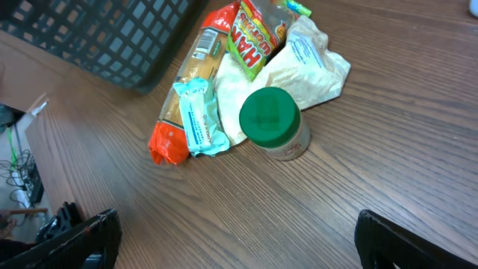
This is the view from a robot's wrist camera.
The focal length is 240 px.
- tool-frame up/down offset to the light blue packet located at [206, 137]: down by 3.1 inches
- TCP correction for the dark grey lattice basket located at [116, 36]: left by 7.8 inches, up by 2.0 inches
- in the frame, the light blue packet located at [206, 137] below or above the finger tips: above
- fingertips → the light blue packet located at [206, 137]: 10.2 inches
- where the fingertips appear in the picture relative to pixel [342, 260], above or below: above
